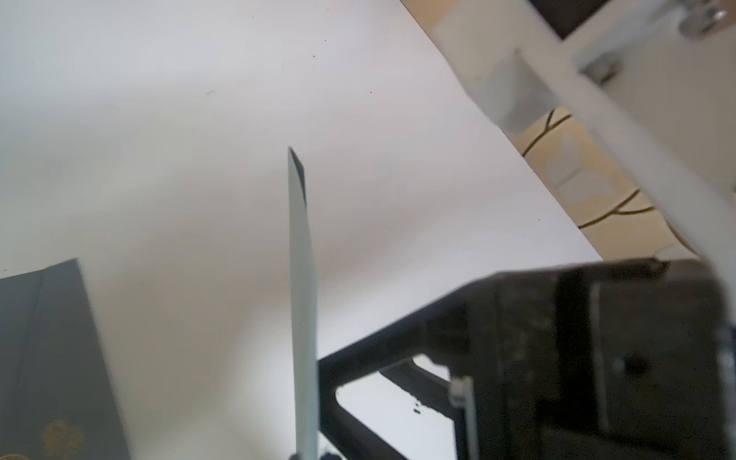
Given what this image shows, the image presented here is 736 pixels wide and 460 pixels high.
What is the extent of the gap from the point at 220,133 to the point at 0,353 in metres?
0.225

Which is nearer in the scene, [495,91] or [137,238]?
[495,91]

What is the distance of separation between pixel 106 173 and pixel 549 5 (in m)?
0.296

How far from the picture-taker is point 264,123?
36.6cm

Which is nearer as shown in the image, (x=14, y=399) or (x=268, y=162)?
(x=14, y=399)

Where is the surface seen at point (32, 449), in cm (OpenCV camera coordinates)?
(-18.3, 11.2, 17.3)

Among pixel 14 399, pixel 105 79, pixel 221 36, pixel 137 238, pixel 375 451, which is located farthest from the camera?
pixel 221 36

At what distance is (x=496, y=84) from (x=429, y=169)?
34.7 centimetres

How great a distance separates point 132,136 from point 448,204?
31.6 centimetres

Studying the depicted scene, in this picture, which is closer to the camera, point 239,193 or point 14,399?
point 14,399

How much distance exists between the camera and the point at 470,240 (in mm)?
420

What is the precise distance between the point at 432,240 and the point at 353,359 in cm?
29.3

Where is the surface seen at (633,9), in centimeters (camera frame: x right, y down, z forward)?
(5.5, -4.3, 9.1)

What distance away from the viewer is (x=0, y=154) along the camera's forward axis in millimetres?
237

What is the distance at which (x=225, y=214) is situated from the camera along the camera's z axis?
0.297 m

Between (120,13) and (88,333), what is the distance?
30.2 centimetres

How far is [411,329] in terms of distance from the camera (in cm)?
9.7

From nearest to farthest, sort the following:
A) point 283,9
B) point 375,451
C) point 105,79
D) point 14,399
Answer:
point 375,451 < point 14,399 < point 105,79 < point 283,9

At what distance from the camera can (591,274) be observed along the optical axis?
7.6 cm

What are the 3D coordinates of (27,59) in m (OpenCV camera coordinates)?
(-0.280, -0.132, 0.282)

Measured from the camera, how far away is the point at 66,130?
0.268 m

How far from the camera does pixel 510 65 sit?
0.335 feet

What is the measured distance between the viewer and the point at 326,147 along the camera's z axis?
1.278 feet
